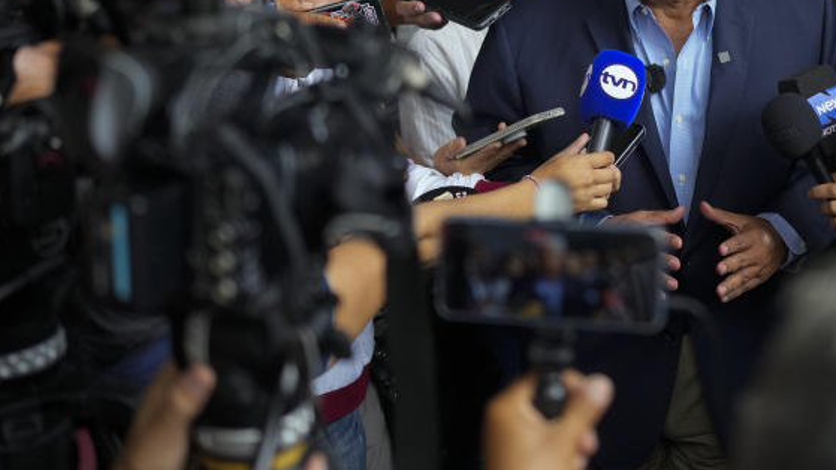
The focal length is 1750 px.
how far away is the white smartphone at pixel (512, 130) from pixel (631, 297)
Use feet. Return JSON.
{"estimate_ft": 1.8}
What's the additional depth of the white smartphone at pixel (512, 130) compared with pixel (631, 297) (feet)? Return JSON.
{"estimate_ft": 1.7}
Estimate the camera's range to pixel (455, 50). Use feet. Return JSON.
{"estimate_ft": 8.9}
Report the depth value at pixel (277, 261). Use feet. Return JSON.
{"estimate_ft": 4.7}
Taking 20 feet as the threshold, is pixel (732, 334) beyond it from the camera? Return JSON.
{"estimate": false}
